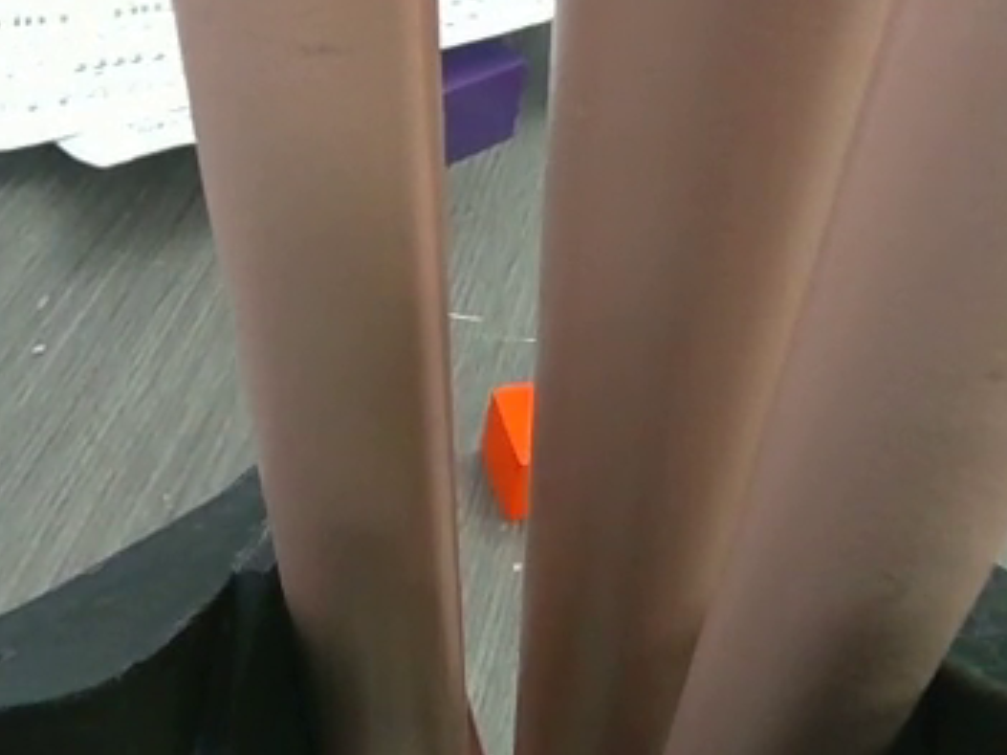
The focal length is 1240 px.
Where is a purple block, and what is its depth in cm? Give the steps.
Position in the image: (483, 70)
Edge pixels: (483, 44), (483, 150)
Span in the image = 150 − 44 = 106 px
Actual span ≈ 3.5 cm
Depth = focal length × actual span ÷ span in the image = 1240 × 3.5 ÷ 106 = 40.9 cm
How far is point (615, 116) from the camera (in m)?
0.069
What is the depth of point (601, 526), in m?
0.087
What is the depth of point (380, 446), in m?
0.076
